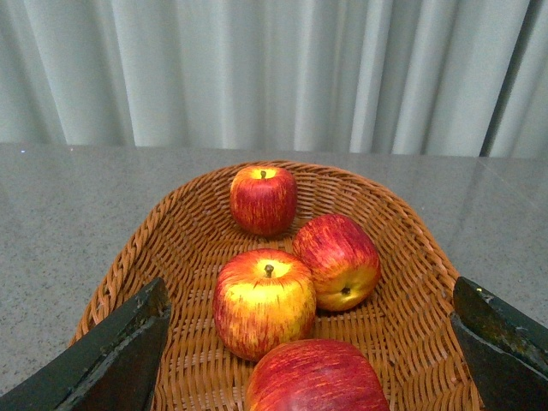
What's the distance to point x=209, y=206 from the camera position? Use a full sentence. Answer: Measured from the camera, point x=209, y=206 is 365 mm away.
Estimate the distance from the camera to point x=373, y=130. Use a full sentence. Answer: The scene depth at point x=373, y=130 is 629 mm.
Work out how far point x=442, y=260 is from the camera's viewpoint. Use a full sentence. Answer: Seen from the camera, point x=442, y=260 lies at a depth of 243 mm.
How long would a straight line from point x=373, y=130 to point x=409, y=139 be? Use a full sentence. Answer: Point x=373, y=130 and point x=409, y=139 are 66 mm apart.
